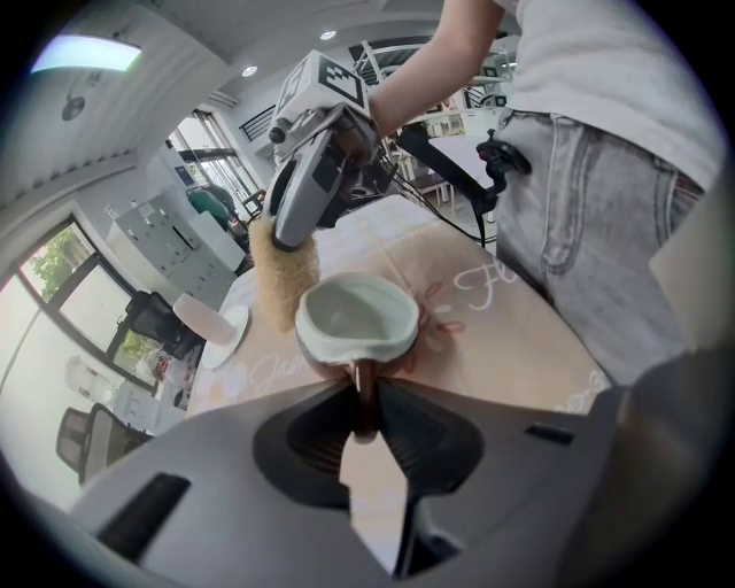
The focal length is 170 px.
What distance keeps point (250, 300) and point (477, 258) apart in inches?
18.00

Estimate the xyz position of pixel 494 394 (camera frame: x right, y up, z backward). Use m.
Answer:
(0.109, -0.085, -0.113)

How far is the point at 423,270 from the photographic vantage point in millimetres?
232

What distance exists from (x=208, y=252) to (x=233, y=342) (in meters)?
2.58

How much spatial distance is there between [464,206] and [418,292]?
2.21m

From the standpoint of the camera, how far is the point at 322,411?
0.07 metres

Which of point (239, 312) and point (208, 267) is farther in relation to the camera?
point (208, 267)

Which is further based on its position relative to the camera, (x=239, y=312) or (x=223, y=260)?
(x=223, y=260)

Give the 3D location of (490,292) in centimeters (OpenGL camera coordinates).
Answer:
(14.4, 0.1, -17.2)

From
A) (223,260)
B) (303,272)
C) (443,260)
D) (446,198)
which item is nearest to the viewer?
(303,272)

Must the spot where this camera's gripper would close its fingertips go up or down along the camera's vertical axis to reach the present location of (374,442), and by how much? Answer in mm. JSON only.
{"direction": "down", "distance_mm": 77}

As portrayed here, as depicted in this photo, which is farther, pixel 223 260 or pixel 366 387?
pixel 223 260

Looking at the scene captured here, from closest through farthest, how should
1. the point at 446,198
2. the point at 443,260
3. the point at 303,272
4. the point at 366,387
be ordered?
the point at 366,387 → the point at 303,272 → the point at 443,260 → the point at 446,198

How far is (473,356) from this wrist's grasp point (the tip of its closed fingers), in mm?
98

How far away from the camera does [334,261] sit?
330 millimetres

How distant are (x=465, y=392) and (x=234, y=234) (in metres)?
3.54

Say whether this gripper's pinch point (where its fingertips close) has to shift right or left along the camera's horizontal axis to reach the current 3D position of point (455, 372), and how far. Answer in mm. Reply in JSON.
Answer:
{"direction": "right", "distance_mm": 74}

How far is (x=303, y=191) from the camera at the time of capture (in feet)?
0.36

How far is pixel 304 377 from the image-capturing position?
0.19 meters

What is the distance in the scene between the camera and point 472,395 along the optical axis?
0.12 m

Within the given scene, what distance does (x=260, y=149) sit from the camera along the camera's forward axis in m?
3.56

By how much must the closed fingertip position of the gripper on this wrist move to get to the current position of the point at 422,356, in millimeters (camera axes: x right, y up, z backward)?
(49, -9, -50)

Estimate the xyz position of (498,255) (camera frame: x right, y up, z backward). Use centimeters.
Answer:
(18.1, 5.1, -19.6)

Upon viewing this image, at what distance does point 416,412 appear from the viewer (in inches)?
2.56

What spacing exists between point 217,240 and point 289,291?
3019 mm

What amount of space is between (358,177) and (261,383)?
0.948 feet

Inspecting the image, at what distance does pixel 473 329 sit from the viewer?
0.16 metres
